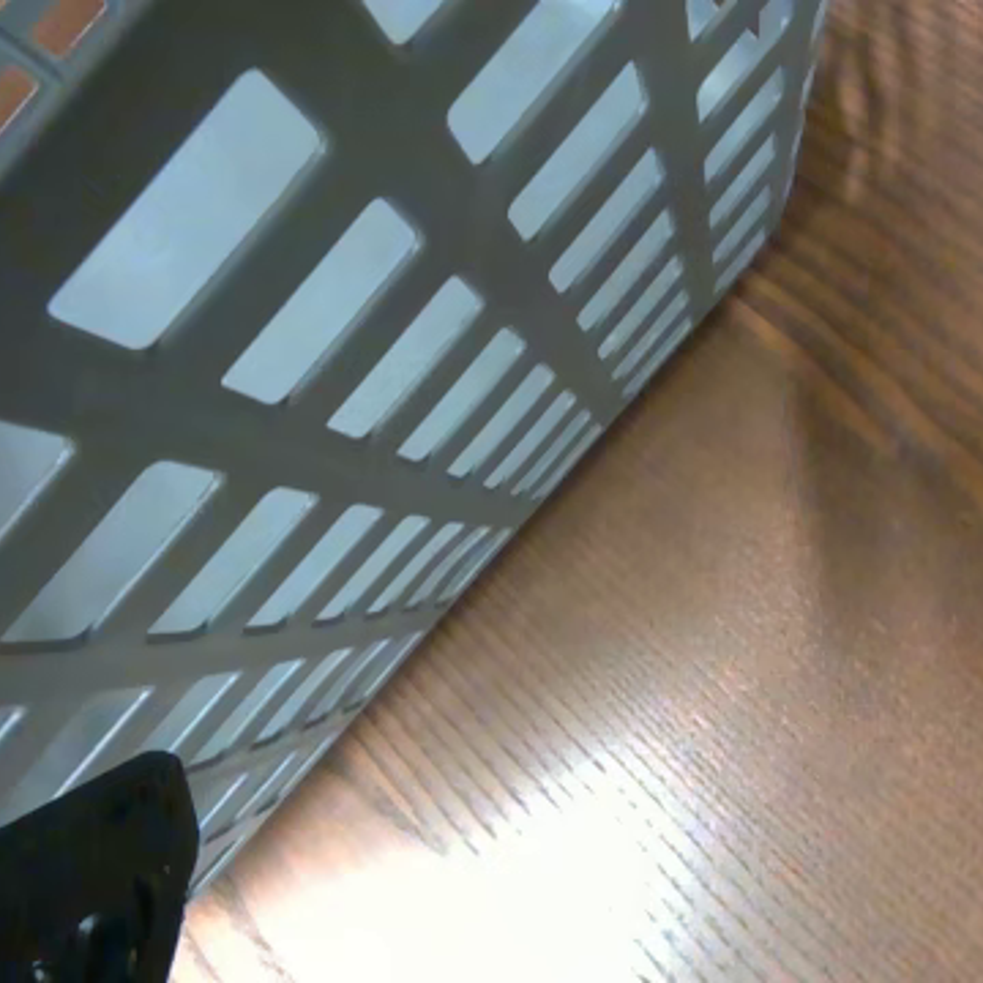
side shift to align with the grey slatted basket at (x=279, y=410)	3.7cm left
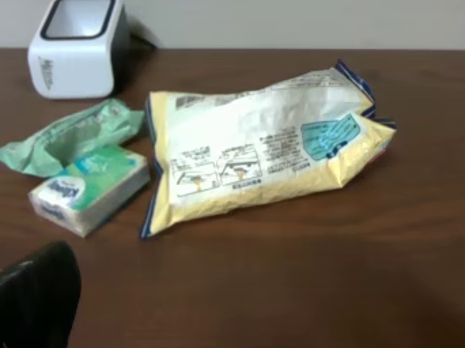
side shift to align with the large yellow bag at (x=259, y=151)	2.8cm left
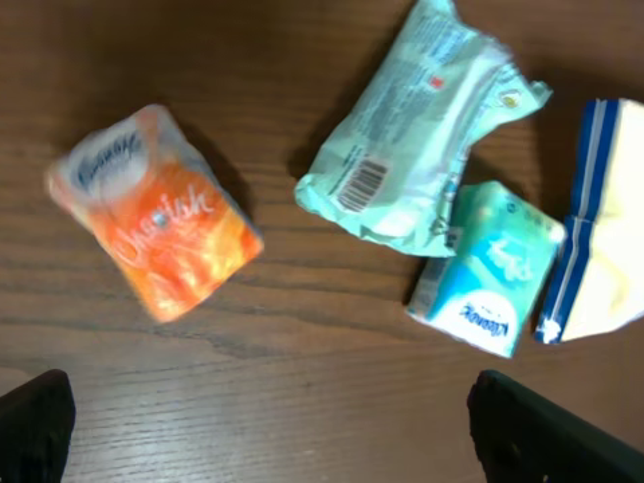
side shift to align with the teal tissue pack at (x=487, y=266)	10.3cm right
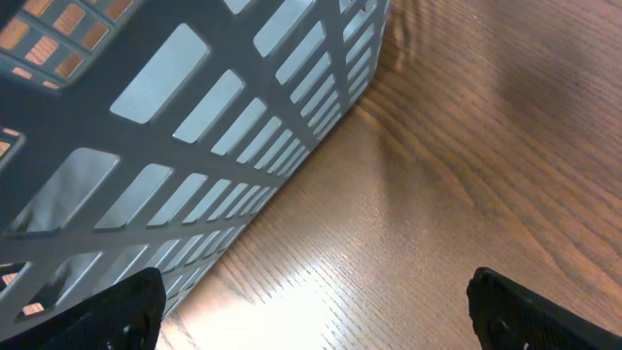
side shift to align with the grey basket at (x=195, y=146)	3.7cm left
